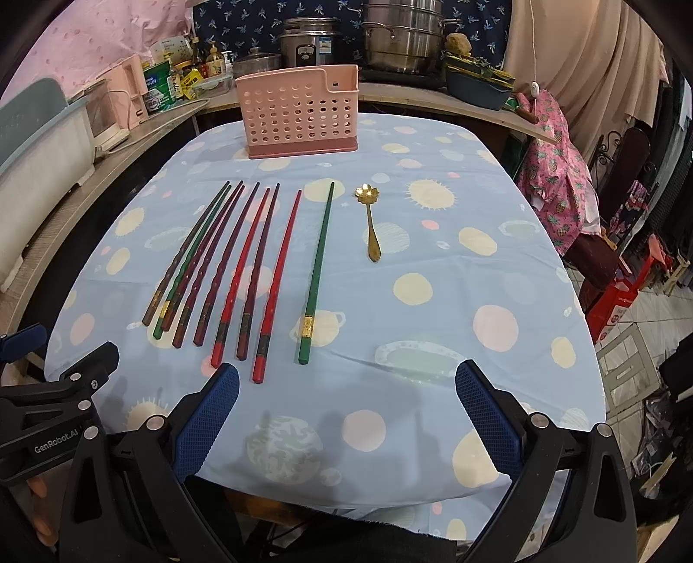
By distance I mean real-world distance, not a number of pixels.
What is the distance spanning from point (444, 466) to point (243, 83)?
19.65 inches

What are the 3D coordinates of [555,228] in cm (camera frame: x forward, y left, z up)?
(74.7, -75.6, 22.7)

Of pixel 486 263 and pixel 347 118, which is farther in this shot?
pixel 347 118

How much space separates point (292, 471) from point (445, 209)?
312mm

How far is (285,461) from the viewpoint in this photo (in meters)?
0.151

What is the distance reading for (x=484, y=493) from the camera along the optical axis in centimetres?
13.1

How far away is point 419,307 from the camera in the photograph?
22.4cm

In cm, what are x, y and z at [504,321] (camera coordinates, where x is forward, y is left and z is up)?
(21.3, -14.1, -2.7)

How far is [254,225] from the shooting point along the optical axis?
0.281 meters

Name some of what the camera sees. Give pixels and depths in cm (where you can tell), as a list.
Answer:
- blue patterned tablecloth (433,312): 22.0 cm
- rice cooker (310,43)
- pink perforated holder (299,115): 33.8 cm
- small gold spoon (370,221): 28.9 cm

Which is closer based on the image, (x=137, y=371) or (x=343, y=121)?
(x=137, y=371)

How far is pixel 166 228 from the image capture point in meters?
0.292

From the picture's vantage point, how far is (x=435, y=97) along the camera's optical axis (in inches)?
24.19

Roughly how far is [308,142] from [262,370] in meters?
0.352

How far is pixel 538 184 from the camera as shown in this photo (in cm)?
69.2

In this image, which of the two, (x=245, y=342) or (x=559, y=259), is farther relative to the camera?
(x=559, y=259)

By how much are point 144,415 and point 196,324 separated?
0.325ft

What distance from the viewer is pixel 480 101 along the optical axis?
59.7 centimetres
